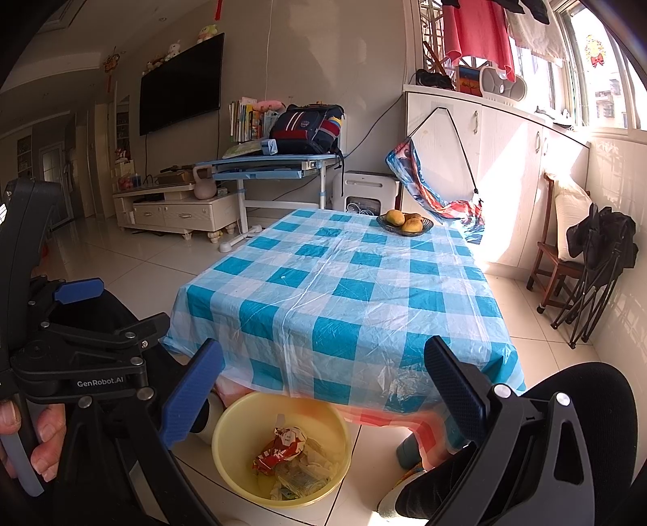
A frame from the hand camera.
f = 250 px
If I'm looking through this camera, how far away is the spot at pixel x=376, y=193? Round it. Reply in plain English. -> Close to 128cm.
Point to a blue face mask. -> I can't spot any blue face mask.
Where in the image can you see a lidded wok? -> I don't see any lidded wok in this image.
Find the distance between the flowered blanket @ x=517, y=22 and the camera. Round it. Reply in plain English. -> I can't spot any flowered blanket.
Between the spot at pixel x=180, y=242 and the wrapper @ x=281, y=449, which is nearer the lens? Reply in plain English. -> The wrapper @ x=281, y=449 is nearer.
